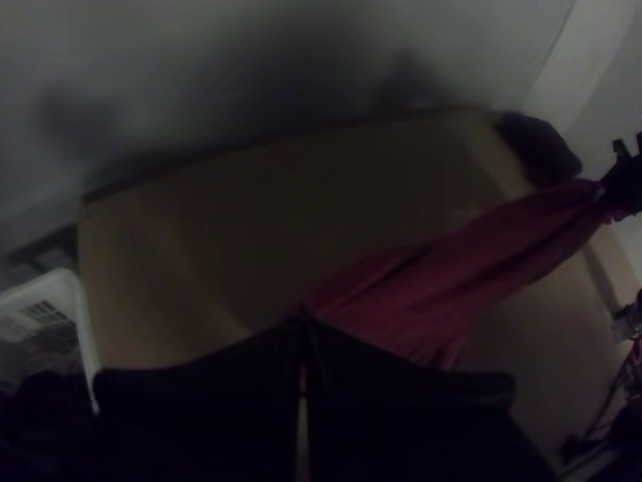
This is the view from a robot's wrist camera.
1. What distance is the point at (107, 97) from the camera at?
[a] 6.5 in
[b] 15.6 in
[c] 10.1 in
[b]
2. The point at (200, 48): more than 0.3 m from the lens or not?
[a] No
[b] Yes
[b]
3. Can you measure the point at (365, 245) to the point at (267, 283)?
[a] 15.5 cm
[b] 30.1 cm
[a]
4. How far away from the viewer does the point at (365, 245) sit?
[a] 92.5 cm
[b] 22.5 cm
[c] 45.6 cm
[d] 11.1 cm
[c]
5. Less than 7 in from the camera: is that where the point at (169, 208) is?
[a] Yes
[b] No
[b]
